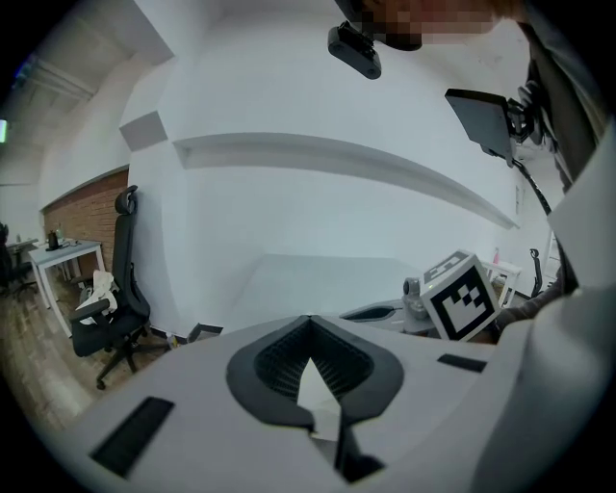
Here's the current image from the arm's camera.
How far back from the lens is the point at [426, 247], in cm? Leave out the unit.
113
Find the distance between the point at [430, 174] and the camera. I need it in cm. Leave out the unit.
92
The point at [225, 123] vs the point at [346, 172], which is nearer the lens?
point at [225, 123]
